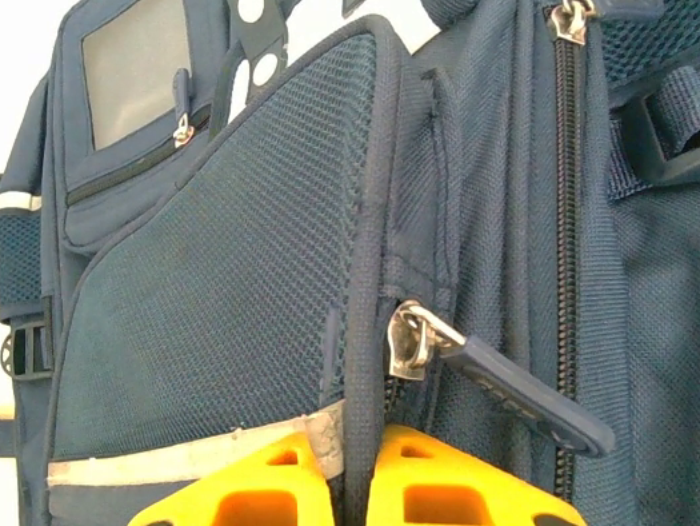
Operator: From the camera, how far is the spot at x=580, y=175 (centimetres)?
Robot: 11.2 centimetres.
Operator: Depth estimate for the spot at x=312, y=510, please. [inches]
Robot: 2.6 inches.
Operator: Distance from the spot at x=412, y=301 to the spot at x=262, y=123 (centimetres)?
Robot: 5.5 centimetres.
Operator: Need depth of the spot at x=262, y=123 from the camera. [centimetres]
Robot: 11.5 centimetres.
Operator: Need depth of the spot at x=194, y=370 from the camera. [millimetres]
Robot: 116 millimetres.
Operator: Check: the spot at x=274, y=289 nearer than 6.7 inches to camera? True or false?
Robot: True.
